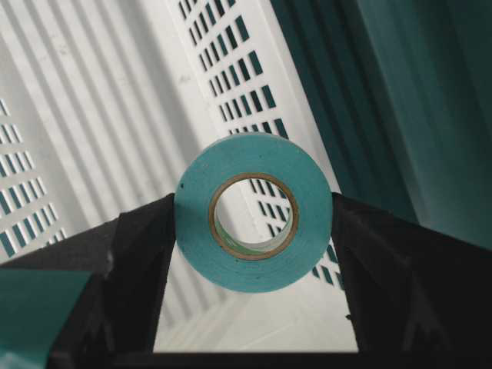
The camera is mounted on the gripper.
The real width of the tape is roughly 4.6 cm.
The distance from the camera to the tape is 15.6 cm.
